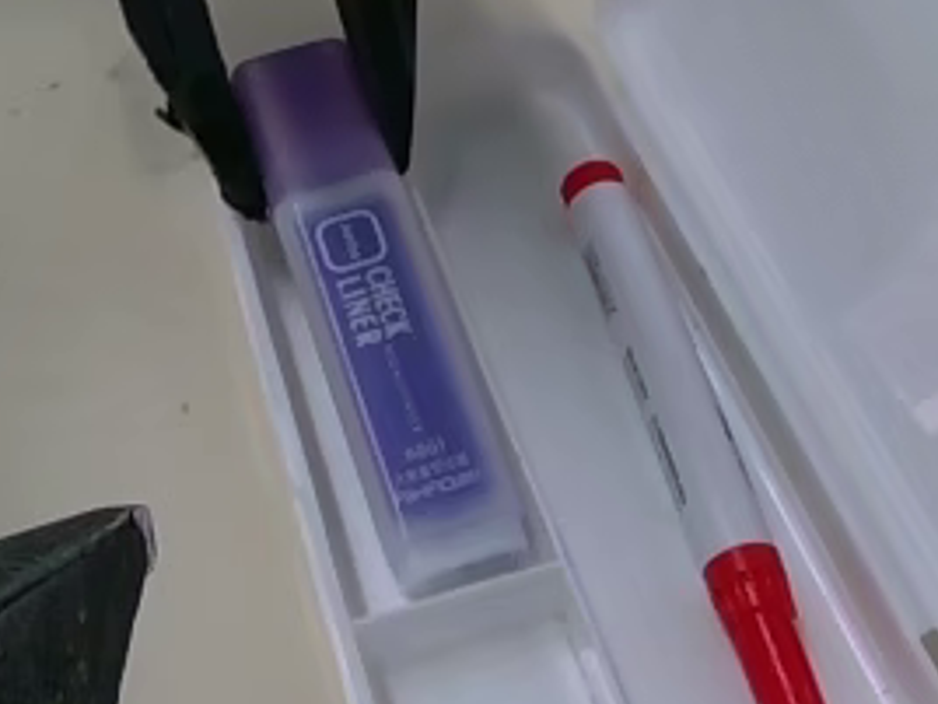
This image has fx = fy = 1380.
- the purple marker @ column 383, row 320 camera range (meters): 0.254
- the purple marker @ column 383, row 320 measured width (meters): 0.025
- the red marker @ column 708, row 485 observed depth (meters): 0.242
